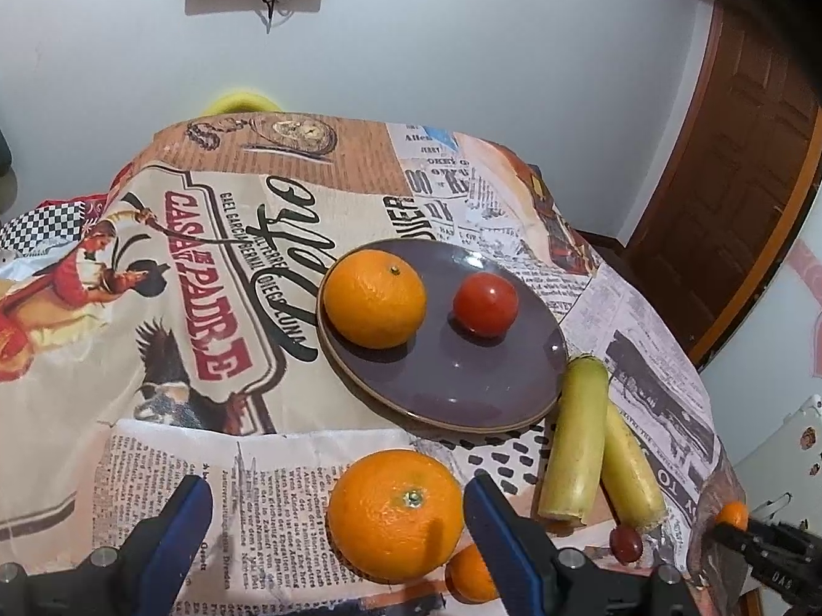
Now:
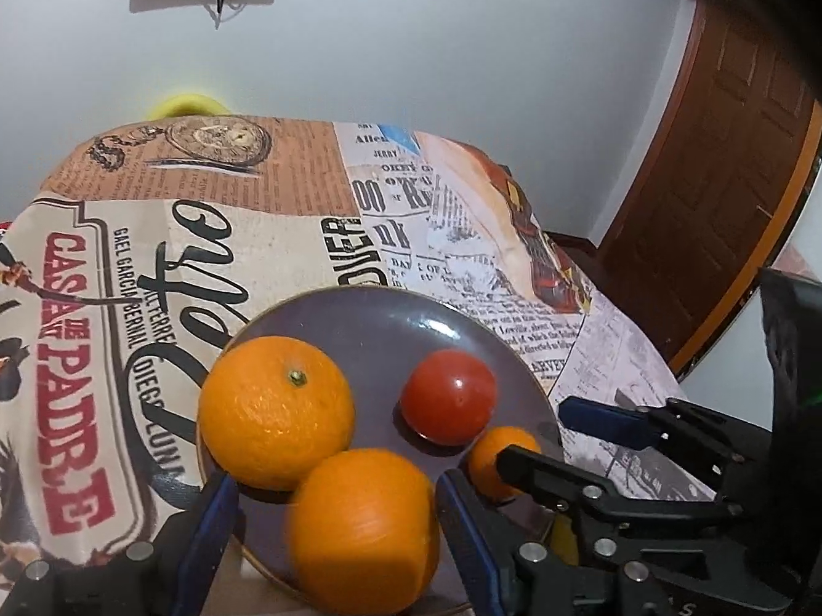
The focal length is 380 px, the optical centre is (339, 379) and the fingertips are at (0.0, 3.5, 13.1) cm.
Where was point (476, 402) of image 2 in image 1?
[505, 303]
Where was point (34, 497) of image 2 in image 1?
[186, 354]
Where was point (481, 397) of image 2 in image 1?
[510, 303]
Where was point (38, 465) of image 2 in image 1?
[188, 335]
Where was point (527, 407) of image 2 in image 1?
[543, 321]
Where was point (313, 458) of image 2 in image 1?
[405, 320]
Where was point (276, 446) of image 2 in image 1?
[383, 305]
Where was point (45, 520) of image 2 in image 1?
[195, 369]
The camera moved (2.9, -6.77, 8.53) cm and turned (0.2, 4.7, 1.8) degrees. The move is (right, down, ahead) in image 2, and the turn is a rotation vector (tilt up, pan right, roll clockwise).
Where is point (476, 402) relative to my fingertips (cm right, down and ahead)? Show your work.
Same point in image 1: (505, 303)
Lens distortion: too large to triangulate
Depth ~ 17.2 cm
Right of the camera ~ 6.5 cm
Down from the camera ~ 1.1 cm
From the fingertips = (right, down, depth) - fingertips = (6.5, 1.1, 17.2) - (0.0, 3.5, 13.1) = (6.5, -2.4, 4.1) cm
Is that point where the fingertips would close? no
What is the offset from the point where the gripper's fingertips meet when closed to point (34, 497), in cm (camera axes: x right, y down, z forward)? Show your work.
Same point in image 1: (186, 354)
Lens distortion: too large to triangulate
Depth ~ 13.0 cm
Right of the camera ~ -14.5 cm
Down from the camera ~ 5.6 cm
From the fingertips = (right, down, depth) - fingertips = (-14.5, 5.6, 13.0) - (0.0, 3.5, 13.1) = (-14.5, 2.1, -0.1) cm
Is that point where the fingertips would close? no
